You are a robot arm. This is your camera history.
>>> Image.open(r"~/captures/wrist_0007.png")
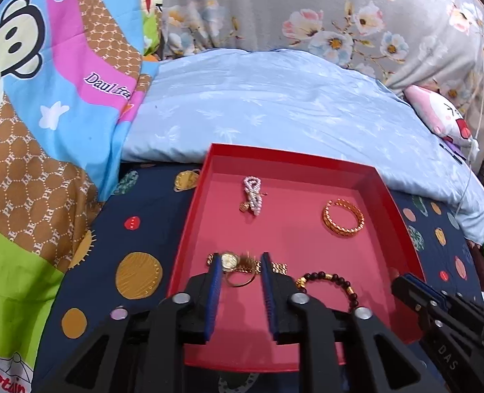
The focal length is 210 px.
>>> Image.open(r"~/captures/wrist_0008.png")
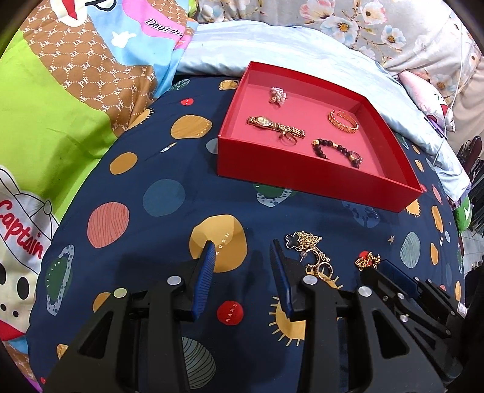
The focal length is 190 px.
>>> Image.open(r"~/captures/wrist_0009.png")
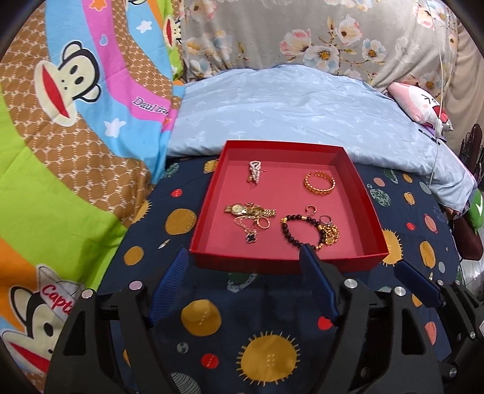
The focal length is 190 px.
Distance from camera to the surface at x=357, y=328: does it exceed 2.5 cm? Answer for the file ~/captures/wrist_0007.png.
Yes.
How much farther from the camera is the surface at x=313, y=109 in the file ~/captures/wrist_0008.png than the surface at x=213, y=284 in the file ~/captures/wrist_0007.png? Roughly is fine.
20 cm.
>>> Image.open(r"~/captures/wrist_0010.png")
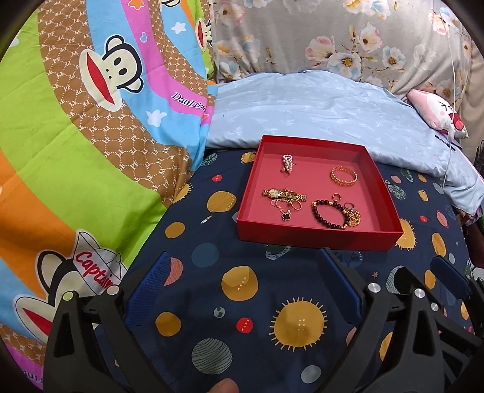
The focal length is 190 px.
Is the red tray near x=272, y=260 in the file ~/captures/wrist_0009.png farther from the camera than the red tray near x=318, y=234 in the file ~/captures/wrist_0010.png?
No.
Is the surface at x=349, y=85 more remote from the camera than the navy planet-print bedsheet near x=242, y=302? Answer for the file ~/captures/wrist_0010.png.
Yes.
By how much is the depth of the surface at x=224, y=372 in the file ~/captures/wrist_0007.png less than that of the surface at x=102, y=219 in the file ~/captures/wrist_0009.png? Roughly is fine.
11 cm.
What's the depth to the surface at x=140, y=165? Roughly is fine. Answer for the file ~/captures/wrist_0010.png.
Roughly 32 cm.
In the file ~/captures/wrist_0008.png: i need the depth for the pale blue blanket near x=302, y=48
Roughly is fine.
Roughly 50 cm.
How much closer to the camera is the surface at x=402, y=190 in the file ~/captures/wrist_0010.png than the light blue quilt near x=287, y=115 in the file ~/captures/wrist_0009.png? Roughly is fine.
16 cm.
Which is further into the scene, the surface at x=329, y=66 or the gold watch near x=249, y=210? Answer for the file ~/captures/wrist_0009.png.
The surface at x=329, y=66.
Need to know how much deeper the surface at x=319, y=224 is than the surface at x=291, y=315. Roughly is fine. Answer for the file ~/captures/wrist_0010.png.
Roughly 9 cm.
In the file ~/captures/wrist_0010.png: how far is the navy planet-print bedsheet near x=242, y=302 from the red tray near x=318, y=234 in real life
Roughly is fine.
Roughly 13 cm.
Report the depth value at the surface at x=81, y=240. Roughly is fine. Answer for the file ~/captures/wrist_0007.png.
Roughly 20 cm.
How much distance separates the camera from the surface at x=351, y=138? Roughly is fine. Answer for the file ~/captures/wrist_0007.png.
Roughly 35 cm.
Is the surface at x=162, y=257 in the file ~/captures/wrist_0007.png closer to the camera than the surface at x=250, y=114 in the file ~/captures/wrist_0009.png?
Yes.
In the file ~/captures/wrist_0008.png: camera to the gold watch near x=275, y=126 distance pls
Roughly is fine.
Roughly 23 cm.
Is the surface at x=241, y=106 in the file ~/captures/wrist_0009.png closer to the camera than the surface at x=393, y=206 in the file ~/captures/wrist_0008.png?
No.
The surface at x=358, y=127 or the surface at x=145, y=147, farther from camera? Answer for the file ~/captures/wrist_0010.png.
The surface at x=358, y=127.
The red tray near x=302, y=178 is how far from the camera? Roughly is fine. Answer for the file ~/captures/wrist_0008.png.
Roughly 16 cm.
